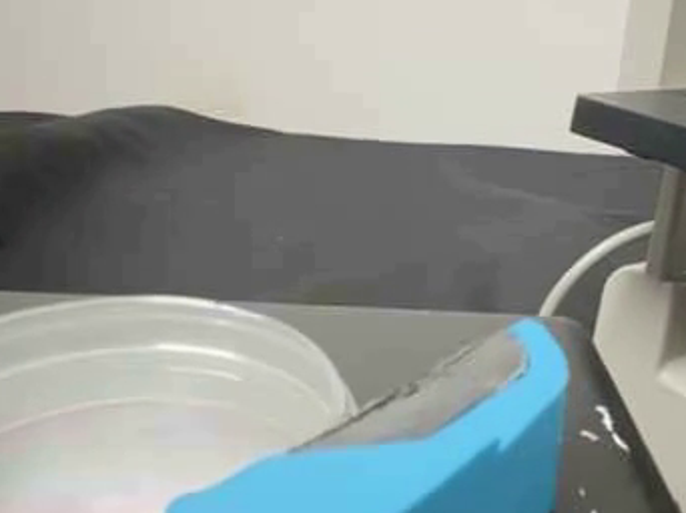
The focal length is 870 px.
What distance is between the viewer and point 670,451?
307 millimetres

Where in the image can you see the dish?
(63, 415)

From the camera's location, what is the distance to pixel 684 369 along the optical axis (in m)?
0.307

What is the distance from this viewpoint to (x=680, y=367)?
1.012 feet

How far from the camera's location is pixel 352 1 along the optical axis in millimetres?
987

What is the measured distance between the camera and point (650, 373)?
0.313 metres

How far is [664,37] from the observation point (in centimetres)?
32.6
